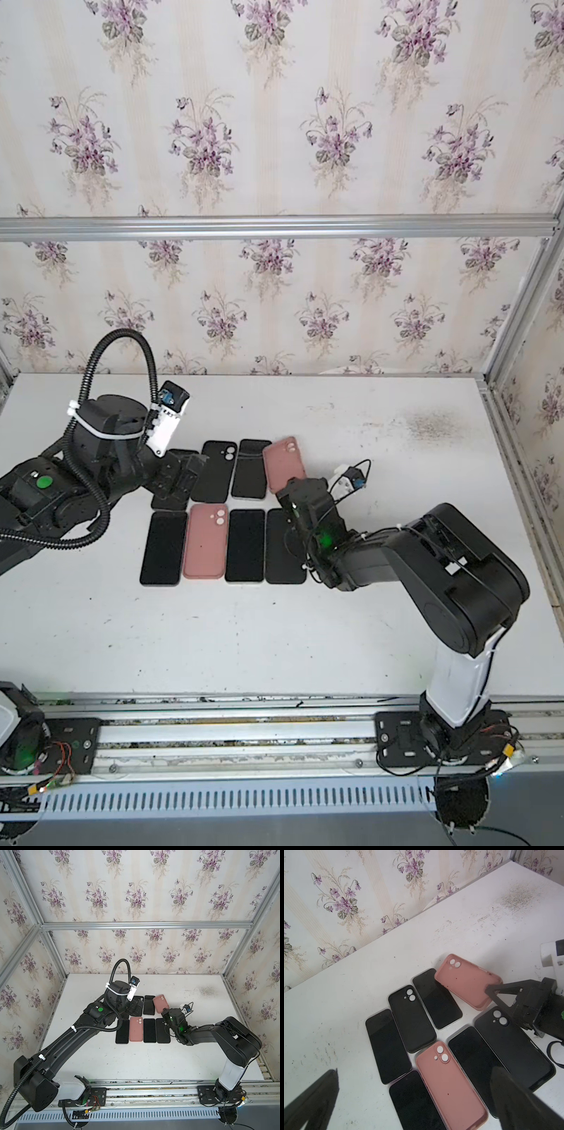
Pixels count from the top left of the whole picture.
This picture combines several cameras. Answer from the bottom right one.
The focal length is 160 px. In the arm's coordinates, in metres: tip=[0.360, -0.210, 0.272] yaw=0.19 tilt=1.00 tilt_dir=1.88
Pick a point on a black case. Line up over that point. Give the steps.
Black case: pixel (512, 1046)
Where the gripper would land: (438, 1083)
Offset right in the picture ≈ 0.155 m
Offset up in the picture ≈ 0.059 m
Picture right, in the arm's axes = (cos(yaw), sin(yaw)) = (cos(0.19), sin(0.19)) = (0.982, 0.189)
Picture up, in the arm's axes = (-sin(yaw), cos(yaw)) = (-0.189, 0.982)
Move = offset right * picture right + offset up * picture up = 0.155 * (0.982, 0.189) + 0.059 * (-0.189, 0.982) = (0.141, 0.087) m
Goal = tip + move = (0.360, -0.210) + (0.141, 0.087) = (0.501, -0.123) m
Length of the move = sqrt(0.141^2 + 0.087^2) = 0.166 m
Lined up before moving (within 0.02 m)? 0.166 >= 0.02, so no
